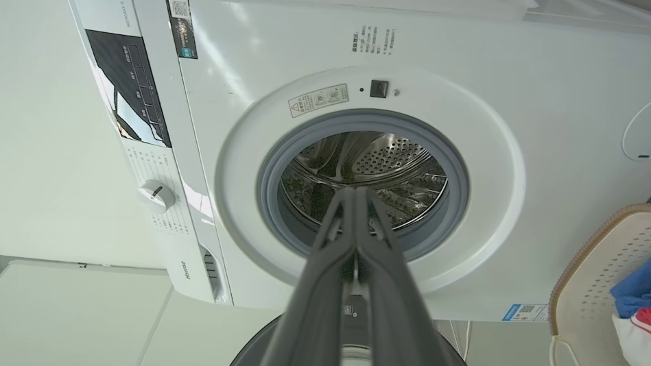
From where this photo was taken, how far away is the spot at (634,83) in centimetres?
37.9 centimeters

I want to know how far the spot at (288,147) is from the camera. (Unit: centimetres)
49.8 centimeters

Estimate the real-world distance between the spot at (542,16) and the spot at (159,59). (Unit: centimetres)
46.2 centimeters

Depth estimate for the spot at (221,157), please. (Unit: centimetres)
50.5 centimeters

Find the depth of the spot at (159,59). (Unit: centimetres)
41.8 centimeters

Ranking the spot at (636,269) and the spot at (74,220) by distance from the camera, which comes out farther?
The spot at (74,220)

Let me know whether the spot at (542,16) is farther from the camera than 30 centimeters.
Yes

